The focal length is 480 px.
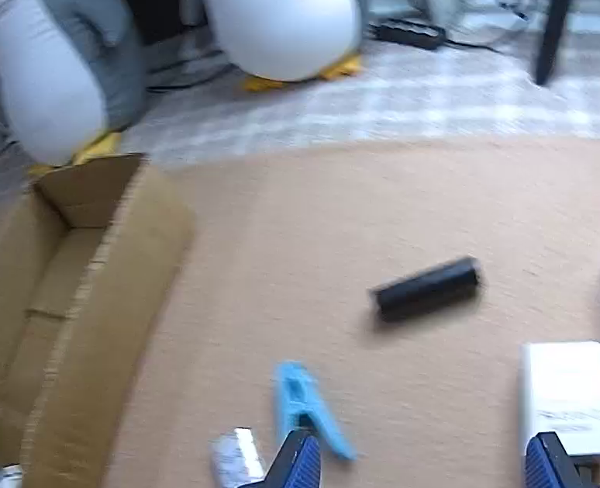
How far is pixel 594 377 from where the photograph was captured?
149 mm

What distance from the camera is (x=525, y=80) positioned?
0.30 m

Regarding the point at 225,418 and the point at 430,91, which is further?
the point at 430,91

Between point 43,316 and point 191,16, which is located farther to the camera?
point 191,16

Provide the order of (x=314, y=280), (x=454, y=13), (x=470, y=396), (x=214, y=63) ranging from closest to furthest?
(x=470, y=396) < (x=314, y=280) < (x=454, y=13) < (x=214, y=63)

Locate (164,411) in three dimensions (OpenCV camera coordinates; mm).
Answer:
(-78, 87, 246)

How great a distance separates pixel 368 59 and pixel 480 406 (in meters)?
0.30

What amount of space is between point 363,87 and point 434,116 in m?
0.07

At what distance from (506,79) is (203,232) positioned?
0.23 metres

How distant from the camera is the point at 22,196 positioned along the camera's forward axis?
352 mm

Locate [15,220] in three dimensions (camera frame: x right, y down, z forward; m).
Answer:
(-0.238, -0.028, 0.347)

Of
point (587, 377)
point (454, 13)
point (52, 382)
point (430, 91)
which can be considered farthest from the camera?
point (454, 13)

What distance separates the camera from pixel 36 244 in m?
0.36

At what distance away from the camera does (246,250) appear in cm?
29.1

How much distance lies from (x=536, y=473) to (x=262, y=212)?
0.793ft

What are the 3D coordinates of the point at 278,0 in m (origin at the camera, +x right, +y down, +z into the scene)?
(-0.025, -0.178, 0.320)

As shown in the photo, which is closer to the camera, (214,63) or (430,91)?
(430,91)

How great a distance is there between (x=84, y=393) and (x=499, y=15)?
411 mm

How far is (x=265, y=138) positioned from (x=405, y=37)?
0.14m

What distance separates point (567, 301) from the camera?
0.637 ft

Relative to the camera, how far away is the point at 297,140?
1.116ft

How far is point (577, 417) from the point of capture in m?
0.14

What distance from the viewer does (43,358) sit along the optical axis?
0.31 meters
